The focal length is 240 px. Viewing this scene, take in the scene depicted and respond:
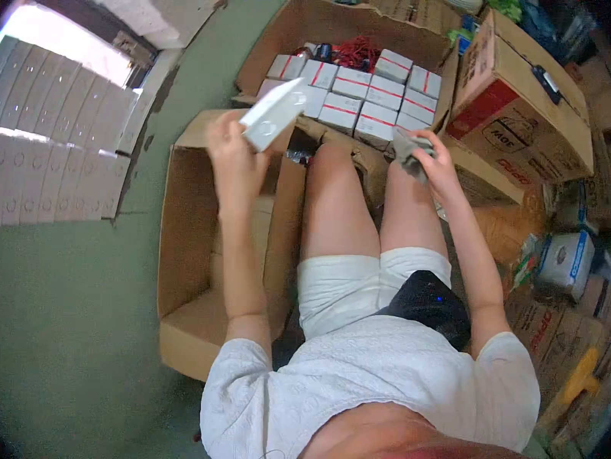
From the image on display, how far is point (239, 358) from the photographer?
0.260 m

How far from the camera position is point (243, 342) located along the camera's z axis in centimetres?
29.6

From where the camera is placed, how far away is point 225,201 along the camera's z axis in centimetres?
32.4

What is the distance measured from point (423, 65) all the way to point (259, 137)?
2.602 ft

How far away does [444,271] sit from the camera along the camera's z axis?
45.8 cm

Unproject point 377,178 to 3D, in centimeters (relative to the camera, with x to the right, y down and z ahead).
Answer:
(20.6, -14.5, 64.3)

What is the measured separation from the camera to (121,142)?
33.8cm

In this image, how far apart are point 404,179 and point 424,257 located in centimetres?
19.8

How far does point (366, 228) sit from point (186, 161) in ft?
1.541

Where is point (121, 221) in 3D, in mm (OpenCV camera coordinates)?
(-422, -21, 419)

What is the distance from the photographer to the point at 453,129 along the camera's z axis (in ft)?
1.829

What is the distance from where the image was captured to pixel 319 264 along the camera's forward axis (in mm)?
509

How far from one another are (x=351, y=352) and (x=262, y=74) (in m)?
0.835

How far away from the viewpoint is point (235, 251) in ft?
1.101

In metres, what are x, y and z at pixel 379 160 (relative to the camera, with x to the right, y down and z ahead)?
(0.220, -0.205, 0.661)

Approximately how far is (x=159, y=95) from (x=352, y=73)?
633 millimetres

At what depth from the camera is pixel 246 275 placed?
34.9 cm
